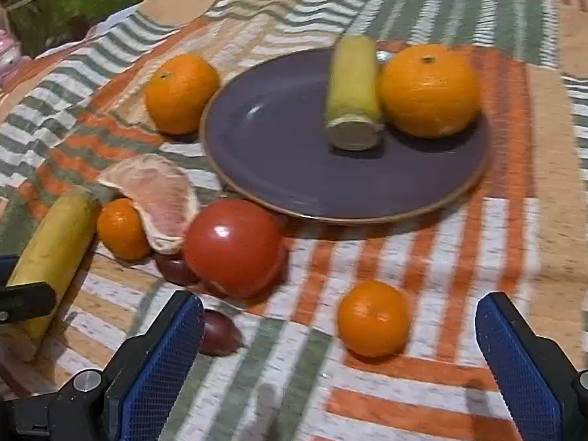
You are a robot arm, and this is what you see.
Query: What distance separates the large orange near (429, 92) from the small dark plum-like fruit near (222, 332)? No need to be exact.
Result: About 0.18 m.
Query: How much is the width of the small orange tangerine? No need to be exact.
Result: About 0.03 m.
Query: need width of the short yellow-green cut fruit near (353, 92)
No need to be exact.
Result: About 0.03 m.
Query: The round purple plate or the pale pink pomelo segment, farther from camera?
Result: The round purple plate.
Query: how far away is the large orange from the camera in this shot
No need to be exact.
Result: About 0.23 m.
